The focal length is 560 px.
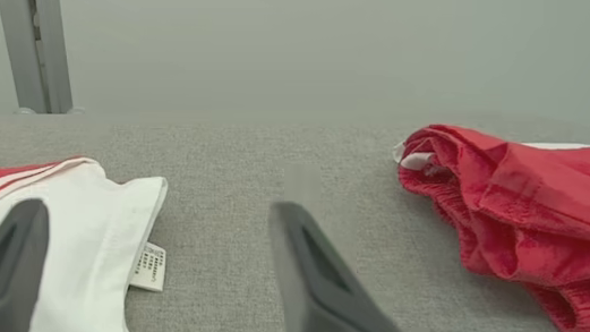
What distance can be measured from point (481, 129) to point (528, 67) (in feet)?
1.322

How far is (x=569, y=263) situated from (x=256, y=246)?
13.4 centimetres

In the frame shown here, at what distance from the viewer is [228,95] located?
2.523 ft

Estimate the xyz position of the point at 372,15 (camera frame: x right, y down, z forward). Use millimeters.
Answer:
(91, -188, 751)

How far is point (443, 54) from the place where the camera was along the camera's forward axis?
2.613ft

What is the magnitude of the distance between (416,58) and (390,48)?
0.126 ft

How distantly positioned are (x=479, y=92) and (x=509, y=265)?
0.600 meters

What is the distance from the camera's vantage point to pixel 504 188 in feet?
0.871

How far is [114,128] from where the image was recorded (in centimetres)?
41.0

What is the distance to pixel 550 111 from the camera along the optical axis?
2.848 ft

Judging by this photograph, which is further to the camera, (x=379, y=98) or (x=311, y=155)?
(x=379, y=98)

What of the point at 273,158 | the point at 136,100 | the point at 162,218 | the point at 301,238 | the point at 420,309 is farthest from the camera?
the point at 136,100

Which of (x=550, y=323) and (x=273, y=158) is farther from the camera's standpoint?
(x=273, y=158)

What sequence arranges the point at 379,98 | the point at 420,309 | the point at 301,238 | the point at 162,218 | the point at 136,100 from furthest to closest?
the point at 379,98, the point at 136,100, the point at 162,218, the point at 420,309, the point at 301,238

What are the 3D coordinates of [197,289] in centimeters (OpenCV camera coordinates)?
(-4.6, 5.9, 26.6)

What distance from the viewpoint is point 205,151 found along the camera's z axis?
0.389 meters

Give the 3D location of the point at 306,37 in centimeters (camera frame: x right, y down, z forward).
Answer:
(1.2, -16.4, 74.9)

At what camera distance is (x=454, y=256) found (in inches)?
12.37

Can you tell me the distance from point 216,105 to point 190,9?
0.454 ft

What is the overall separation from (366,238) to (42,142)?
230 millimetres

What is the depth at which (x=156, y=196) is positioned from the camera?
27.6 cm

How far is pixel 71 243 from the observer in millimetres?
236
